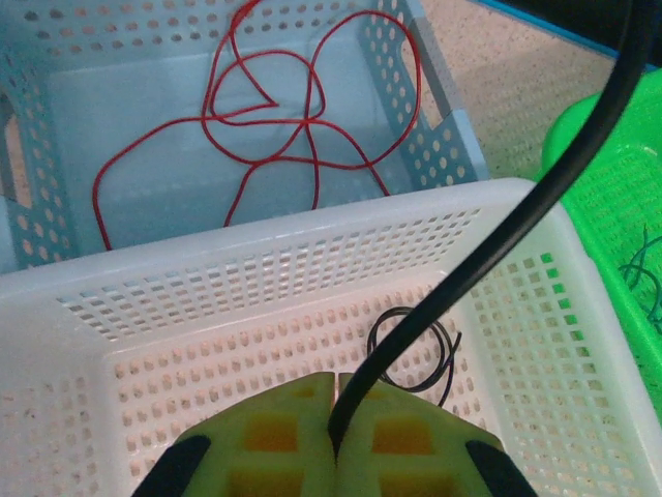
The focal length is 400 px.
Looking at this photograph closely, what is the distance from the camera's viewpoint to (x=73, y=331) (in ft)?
0.74

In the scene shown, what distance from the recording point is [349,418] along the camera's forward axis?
0.07 metres

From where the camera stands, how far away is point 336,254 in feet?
0.84

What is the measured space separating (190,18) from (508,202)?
0.27 m

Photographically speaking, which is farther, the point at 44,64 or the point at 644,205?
the point at 644,205

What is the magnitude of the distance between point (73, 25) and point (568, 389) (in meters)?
0.42

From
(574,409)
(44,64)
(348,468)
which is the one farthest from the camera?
(44,64)

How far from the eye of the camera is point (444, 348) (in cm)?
31.5

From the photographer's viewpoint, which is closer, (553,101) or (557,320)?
(557,320)

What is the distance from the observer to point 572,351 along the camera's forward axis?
0.832ft

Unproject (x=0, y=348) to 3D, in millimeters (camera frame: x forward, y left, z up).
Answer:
(188, 156, -47)

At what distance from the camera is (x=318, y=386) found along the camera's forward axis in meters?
0.08

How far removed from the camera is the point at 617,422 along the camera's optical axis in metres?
0.24

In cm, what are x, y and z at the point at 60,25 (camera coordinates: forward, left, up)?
(27.7, 18.8, 15.4)

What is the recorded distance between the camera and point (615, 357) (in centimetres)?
23.5

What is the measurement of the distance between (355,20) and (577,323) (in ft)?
1.00

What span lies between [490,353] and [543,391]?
4.5cm

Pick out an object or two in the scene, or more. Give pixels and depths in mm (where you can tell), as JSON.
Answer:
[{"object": "pale blue basket", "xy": [62, 155], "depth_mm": 299}, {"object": "red cable", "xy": [279, 122]}, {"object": "white basket", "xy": [260, 264], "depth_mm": 233}, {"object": "black cable", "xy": [497, 238]}]
